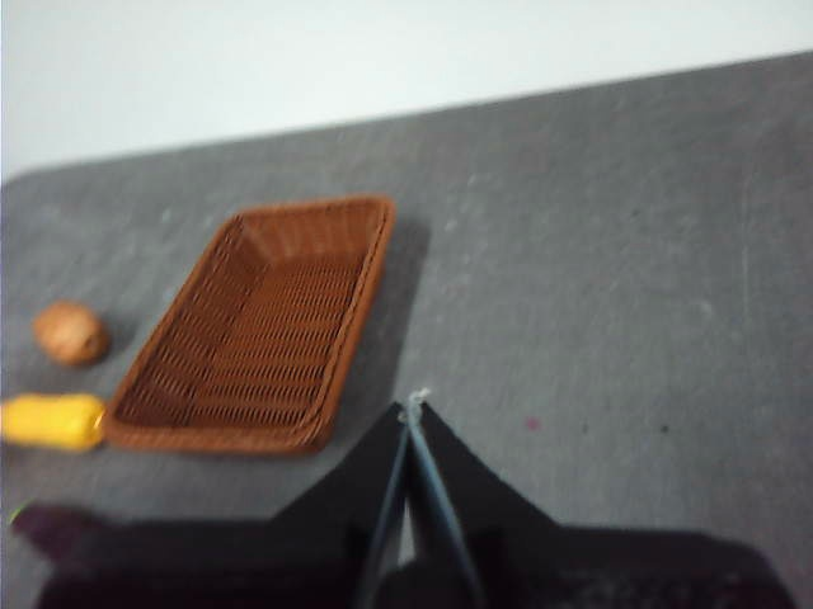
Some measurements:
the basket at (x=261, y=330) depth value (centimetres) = 55.4
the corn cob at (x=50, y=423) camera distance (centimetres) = 49.1
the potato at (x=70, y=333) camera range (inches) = 21.9
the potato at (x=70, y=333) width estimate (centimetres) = 7.2
